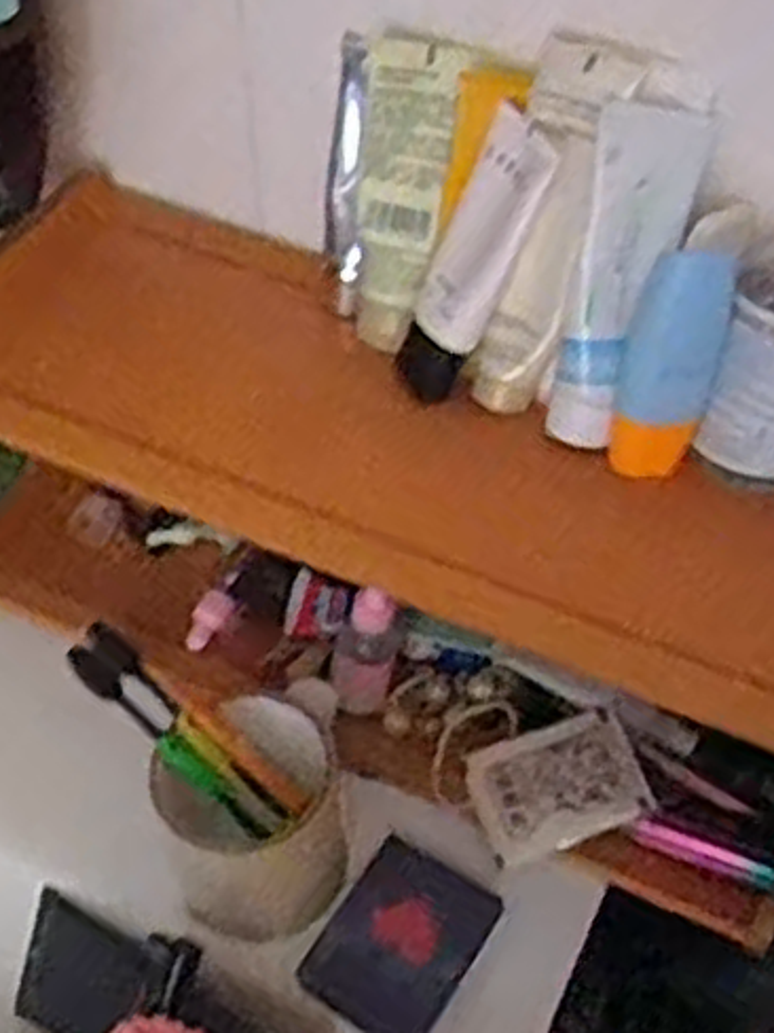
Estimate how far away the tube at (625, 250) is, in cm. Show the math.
Edge pixels: (659, 104), (591, 451)
Real size ≈ 15.6 cm
Size in pixels = √((659 - 591)² + (451 - 104)²) = 354 px
Focal length ≈ 1290 px
Distance from the camera = focal length · real size / size in pixels = 1290 · 15.6 / 354 = 56.8 cm
